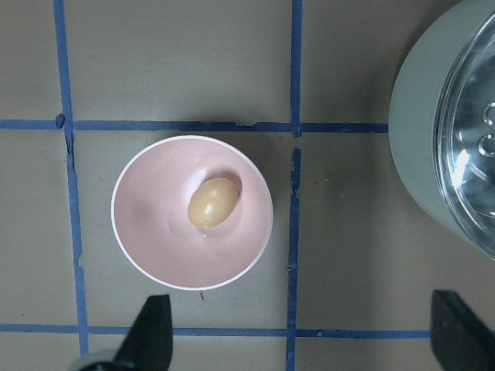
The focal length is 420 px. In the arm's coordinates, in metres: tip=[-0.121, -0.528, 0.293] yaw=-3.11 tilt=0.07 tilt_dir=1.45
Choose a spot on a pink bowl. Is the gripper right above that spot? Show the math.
Pink bowl: pixel (185, 258)
Spot straight below the gripper: (279, 158)
Gap right in the picture ~ -0.095 m
Gap up in the picture ~ -0.091 m
Picture right, in the arm's axes = (cos(yaw), sin(yaw)) = (cos(-3.11), sin(-3.11)) = (-1.000, -0.032)
Picture up, in the arm's axes = (-sin(yaw), cos(yaw)) = (0.032, -1.000)
Move = gap right * picture right + gap up * picture up = -0.095 * (-1.000, -0.032) + (-0.091) * (0.032, -1.000) = (0.092, 0.094) m
Target = tip + move = (-0.121, -0.528) + (0.092, 0.094) = (-0.029, -0.434) m
Distance to move = sqrt(0.092**2 + 0.094**2) = 0.132 m
Lined up (within 0.02 m)? 0.132 >= 0.02, so no
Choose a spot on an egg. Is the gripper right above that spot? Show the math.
Egg: pixel (212, 203)
Spot straight below the gripper: (279, 158)
Gap right in the picture ~ -0.068 m
Gap up in the picture ~ -0.037 m
Picture right, in the arm's axes = (cos(yaw), sin(yaw)) = (cos(-3.11), sin(-3.11)) = (-1.000, -0.032)
Picture up, in the arm's axes = (-sin(yaw), cos(yaw)) = (0.032, -1.000)
Move = gap right * picture right + gap up * picture up = -0.068 * (-1.000, -0.032) + (-0.037) * (0.032, -1.000) = (0.067, 0.039) m
Target = tip + move = (-0.121, -0.528) + (0.067, 0.039) = (-0.054, -0.489) m
Distance to move = sqrt(0.067**2 + 0.039**2) = 0.078 m
Lined up (within 0.02 m)? 0.078 >= 0.02, so no
